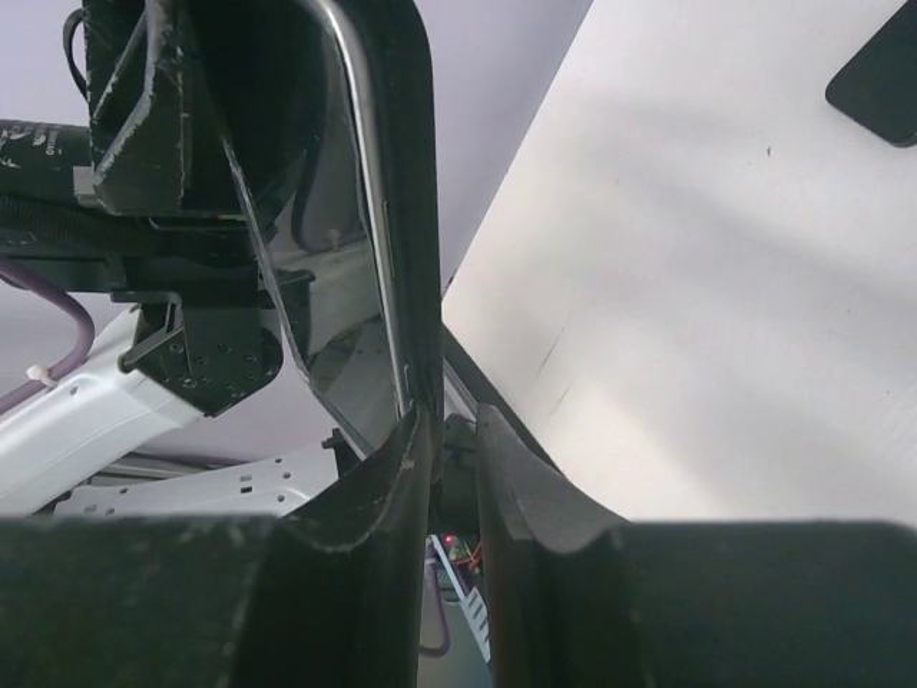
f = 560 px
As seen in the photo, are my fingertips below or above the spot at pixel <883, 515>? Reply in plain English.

The fingertips appear above the spot at pixel <883, 515> in the photo.

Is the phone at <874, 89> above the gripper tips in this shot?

Yes.

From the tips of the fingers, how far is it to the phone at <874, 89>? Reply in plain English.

My estimate: 32.5 cm.

